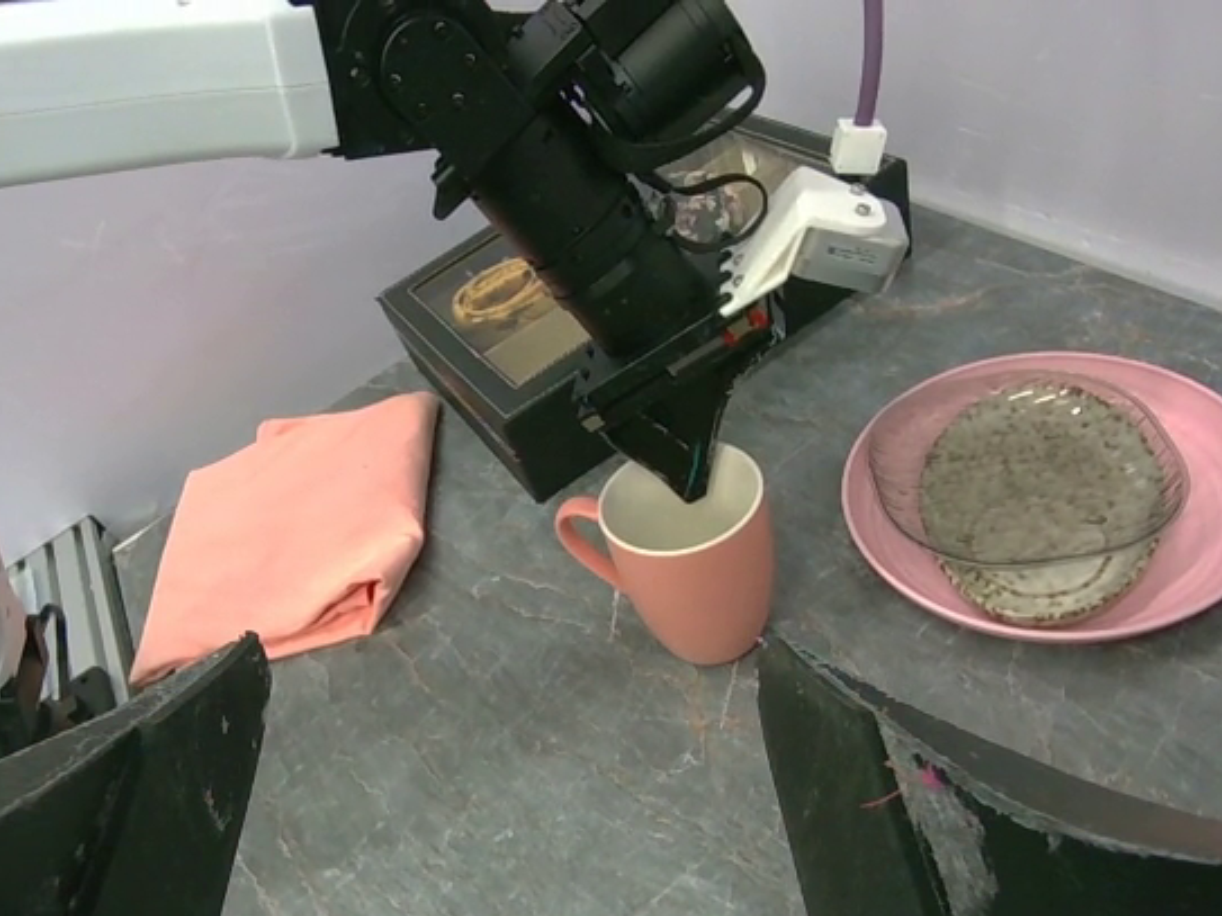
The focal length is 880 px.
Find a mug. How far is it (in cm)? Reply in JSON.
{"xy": [696, 586], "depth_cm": 42.0}
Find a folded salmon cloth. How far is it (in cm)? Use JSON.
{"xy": [313, 543], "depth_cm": 64.9}
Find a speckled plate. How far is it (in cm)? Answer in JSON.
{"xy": [1034, 482], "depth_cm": 47.7}
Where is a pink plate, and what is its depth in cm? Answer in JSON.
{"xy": [1214, 451], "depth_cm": 44.2}
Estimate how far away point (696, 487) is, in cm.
45.5
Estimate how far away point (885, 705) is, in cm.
11.1
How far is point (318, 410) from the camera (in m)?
0.875
